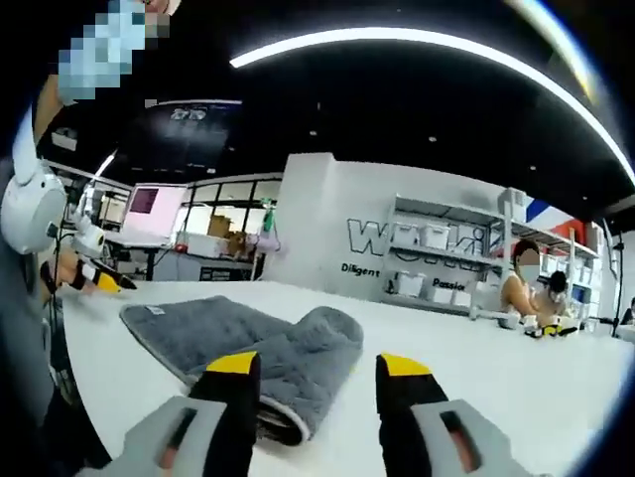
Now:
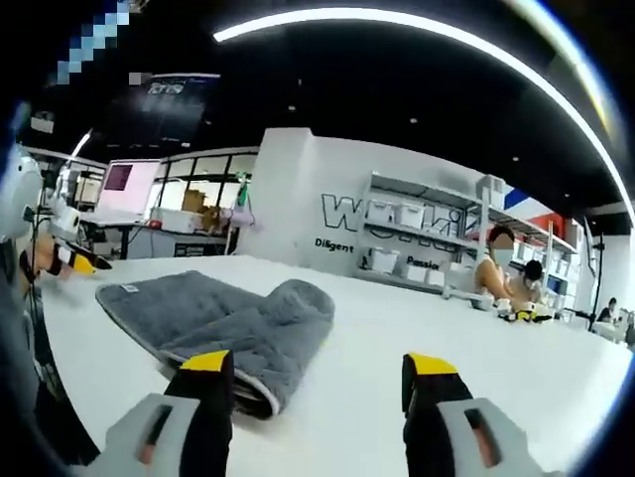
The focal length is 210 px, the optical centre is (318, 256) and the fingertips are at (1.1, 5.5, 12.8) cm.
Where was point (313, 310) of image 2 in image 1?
[340, 337]
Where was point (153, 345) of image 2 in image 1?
[178, 368]
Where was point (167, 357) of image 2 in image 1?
[193, 380]
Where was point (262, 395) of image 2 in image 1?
[292, 421]
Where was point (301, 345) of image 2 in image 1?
[330, 373]
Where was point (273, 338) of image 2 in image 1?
[304, 367]
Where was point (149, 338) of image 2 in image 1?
[174, 360]
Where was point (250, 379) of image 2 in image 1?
[281, 406]
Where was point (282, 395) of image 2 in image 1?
[313, 422]
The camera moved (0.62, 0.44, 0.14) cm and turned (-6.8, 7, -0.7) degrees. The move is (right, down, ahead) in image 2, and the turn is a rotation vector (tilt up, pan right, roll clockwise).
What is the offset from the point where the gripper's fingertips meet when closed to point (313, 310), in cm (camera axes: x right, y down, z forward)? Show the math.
Match in image 1: (340, 337)
Lens distortion: small
With the camera's turn undone = (340, 337) rotated by (6.8, -7, 0.7) degrees = (313, 309)
Parallax in y = 309 - 310 = -1 px, too small to triangulate
Depth by eye ≈ 37.4 cm
Right of the camera ≈ -1.1 cm
Down from the camera ≈ 9.8 cm
Offset = (right, down, depth) - fingertips = (-1.1, 9.8, 37.4) - (1.1, 5.5, 12.8) = (-2.2, 4.3, 24.6) cm
Between the fingers? no
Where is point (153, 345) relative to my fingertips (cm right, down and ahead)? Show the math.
Match in image 1: (178, 368)
Lens distortion: too large to triangulate
Depth by eye ≈ 17.5 cm
Right of the camera ≈ -19.7 cm
Down from the camera ≈ 10.5 cm
Offset = (right, down, depth) - fingertips = (-19.7, 10.5, 17.5) - (1.1, 5.5, 12.8) = (-20.8, 5.0, 4.7) cm
Between the fingers? no
